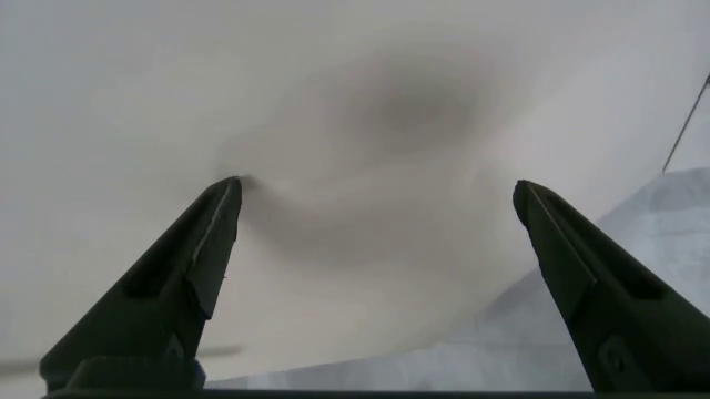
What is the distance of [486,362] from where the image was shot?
614 millimetres

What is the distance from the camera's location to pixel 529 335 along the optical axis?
59.4cm

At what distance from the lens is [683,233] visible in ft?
1.697

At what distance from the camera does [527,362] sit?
0.581 m

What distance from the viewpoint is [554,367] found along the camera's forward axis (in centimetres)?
55.9

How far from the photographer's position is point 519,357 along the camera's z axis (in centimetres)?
59.0

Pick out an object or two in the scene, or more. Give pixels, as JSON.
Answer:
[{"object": "white door panel", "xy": [355, 100]}]

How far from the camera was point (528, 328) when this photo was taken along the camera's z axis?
1.975 feet

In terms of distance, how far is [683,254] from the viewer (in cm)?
50.9
